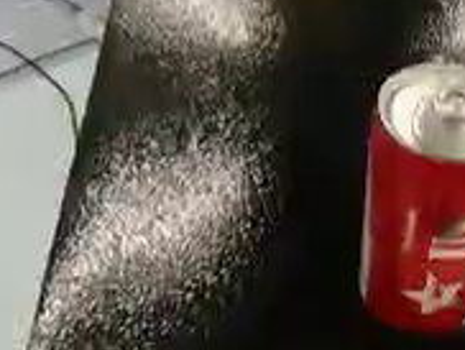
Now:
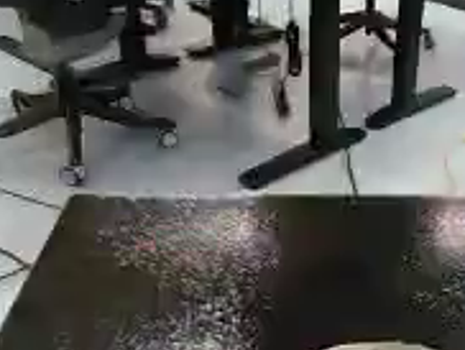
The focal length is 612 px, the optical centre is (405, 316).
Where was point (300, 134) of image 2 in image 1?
out of view
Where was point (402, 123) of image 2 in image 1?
out of view
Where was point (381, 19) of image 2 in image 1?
out of view
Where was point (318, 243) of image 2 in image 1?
[362, 17]
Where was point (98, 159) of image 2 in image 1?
out of view
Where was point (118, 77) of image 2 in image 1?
out of view
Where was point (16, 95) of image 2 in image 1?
out of view
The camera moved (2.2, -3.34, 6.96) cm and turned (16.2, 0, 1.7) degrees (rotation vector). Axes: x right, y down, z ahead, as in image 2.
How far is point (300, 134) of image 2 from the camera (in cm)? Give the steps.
Same point in image 1: out of view, so can't triangulate
Estimated depth: about 238.3 cm
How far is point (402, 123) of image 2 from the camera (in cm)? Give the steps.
Same point in image 1: out of view, so can't triangulate
Estimated depth: about 255.3 cm
